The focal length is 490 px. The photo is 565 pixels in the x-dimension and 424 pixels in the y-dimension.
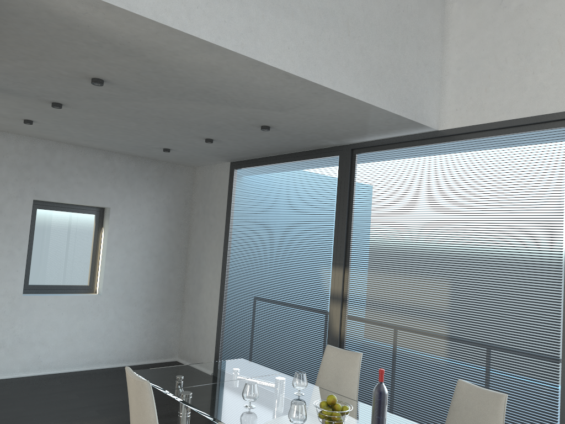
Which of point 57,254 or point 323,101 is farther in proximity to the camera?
point 57,254

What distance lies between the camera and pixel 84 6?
2.29 m

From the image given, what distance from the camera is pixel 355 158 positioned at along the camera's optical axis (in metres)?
4.70

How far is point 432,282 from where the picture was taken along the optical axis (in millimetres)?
3914

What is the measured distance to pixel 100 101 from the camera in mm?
3886

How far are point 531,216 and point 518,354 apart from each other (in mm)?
952

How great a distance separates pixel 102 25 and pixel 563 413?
355 cm

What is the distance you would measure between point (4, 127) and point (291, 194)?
3110mm

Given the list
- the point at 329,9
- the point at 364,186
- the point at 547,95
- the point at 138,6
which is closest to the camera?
the point at 138,6

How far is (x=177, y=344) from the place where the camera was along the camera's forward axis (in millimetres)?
6774

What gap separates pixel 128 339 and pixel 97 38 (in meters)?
4.59

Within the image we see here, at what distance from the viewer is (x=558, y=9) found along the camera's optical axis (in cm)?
339

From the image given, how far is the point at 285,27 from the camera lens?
2934 mm

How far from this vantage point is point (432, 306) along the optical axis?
3923mm

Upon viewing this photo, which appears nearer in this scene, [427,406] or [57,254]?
[427,406]

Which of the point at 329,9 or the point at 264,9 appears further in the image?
the point at 329,9

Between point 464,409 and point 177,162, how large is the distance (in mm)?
4902

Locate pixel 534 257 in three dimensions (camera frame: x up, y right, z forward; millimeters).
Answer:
(-314, 1736, 3372)

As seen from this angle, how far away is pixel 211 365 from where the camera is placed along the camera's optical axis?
12.0 ft

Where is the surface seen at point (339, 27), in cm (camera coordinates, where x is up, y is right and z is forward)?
(122, 37, 324)

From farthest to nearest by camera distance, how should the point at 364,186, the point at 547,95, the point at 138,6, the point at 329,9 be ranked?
the point at 364,186 > the point at 547,95 > the point at 329,9 > the point at 138,6

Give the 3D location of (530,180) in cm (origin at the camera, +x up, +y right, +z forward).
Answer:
(22, 175, 344)

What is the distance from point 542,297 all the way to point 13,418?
4.38 metres
